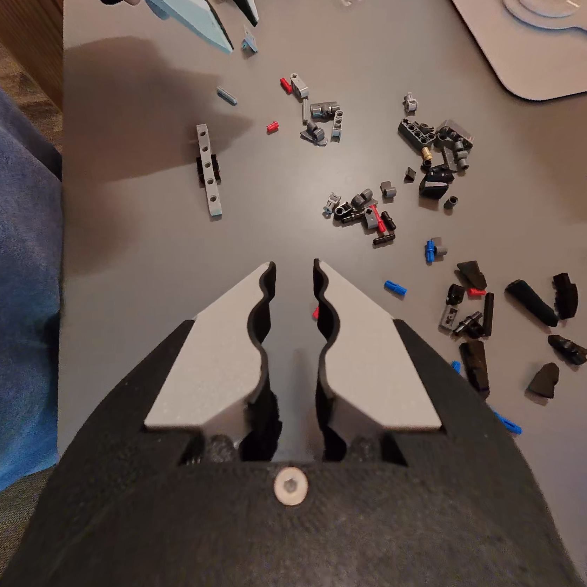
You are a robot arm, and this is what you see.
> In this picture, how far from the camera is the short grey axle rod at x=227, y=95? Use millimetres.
250 mm.
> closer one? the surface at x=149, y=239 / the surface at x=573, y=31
The surface at x=149, y=239.
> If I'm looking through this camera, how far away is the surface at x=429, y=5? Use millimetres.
285 mm.
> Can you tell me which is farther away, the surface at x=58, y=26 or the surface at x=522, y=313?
The surface at x=58, y=26.
